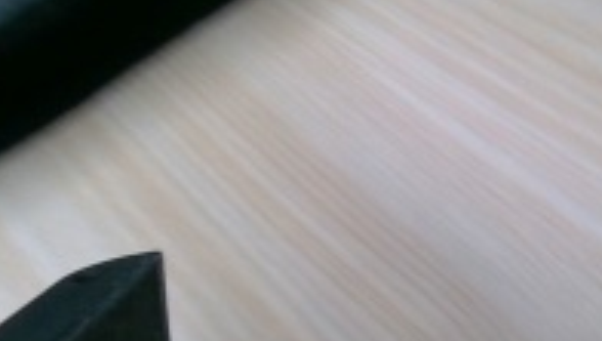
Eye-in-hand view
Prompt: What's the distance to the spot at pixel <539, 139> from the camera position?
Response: 13.6 centimetres

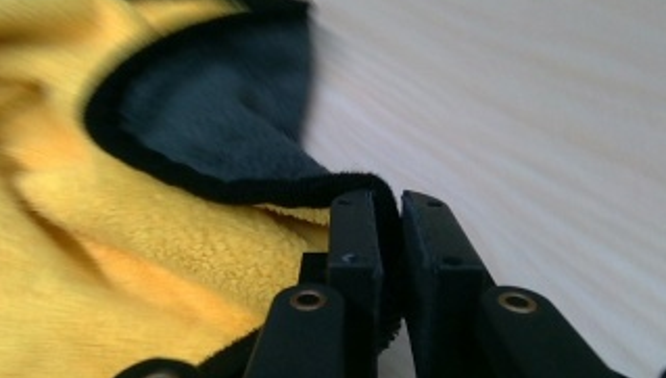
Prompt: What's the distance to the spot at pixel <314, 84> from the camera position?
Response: 18.3 centimetres

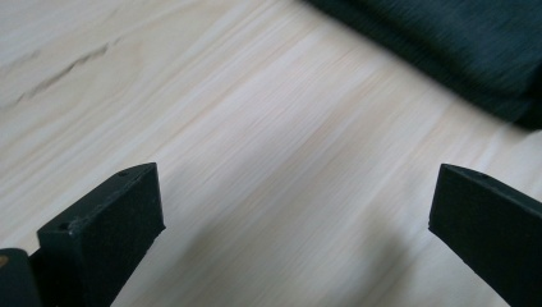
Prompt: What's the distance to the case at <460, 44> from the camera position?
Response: 13.9 centimetres

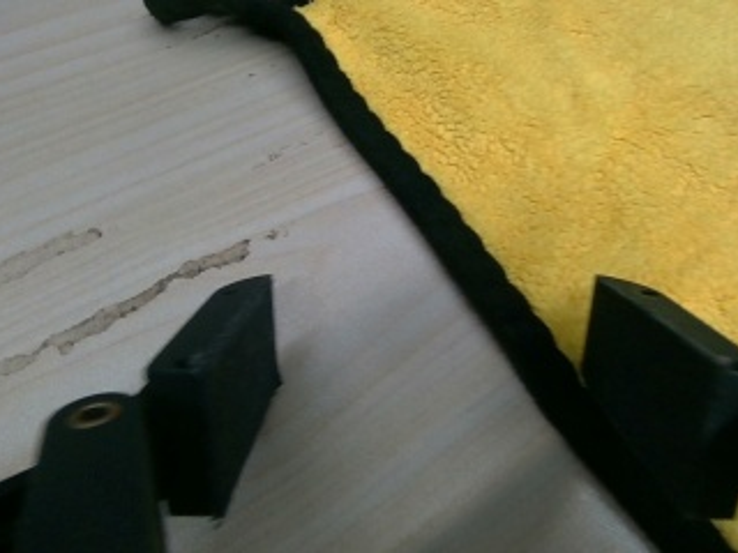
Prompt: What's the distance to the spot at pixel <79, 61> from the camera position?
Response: 15.7 centimetres

